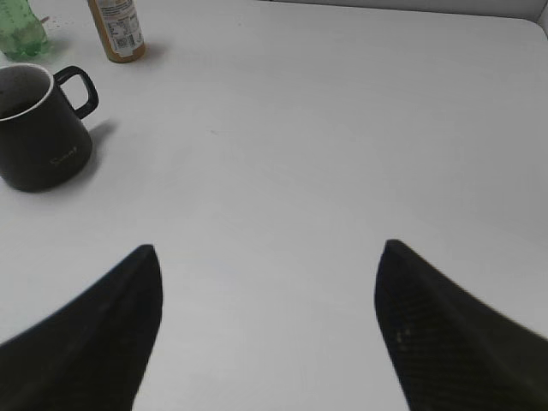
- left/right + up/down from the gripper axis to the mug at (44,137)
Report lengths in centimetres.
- It's 19.3 cm left and 3.8 cm down in the gripper's frame.
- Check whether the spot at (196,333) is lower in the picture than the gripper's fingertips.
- Yes.
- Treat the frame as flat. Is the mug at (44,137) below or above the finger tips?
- The mug at (44,137) appears above the finger tips in the frame.
